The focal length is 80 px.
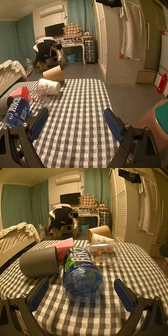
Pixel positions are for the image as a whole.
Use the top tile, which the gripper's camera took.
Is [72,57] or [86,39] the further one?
[72,57]

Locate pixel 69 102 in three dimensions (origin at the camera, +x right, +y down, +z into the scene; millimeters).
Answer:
(-49, 65, 273)

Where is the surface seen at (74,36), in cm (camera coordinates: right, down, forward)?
(-25.1, -147.1, 216.0)

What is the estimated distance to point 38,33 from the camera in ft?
7.459

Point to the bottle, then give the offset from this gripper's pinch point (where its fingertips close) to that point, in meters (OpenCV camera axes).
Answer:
(17,112), offset (-0.169, 0.037, 0.021)

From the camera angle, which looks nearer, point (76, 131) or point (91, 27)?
point (76, 131)

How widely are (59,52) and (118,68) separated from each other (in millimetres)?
1428

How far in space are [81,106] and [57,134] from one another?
0.398 feet

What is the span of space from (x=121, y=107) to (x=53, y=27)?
117.58 inches

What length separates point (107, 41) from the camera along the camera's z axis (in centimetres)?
99.0

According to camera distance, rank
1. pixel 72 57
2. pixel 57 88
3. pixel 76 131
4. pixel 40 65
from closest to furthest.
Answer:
pixel 76 131 < pixel 57 88 < pixel 40 65 < pixel 72 57

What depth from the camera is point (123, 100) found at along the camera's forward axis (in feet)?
3.319

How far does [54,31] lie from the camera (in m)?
2.202

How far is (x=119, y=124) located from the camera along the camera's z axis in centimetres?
7.4

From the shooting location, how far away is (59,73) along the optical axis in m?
0.335

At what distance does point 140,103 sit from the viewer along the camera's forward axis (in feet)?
3.003

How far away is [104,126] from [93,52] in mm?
2279

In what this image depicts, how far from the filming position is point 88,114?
0.223m
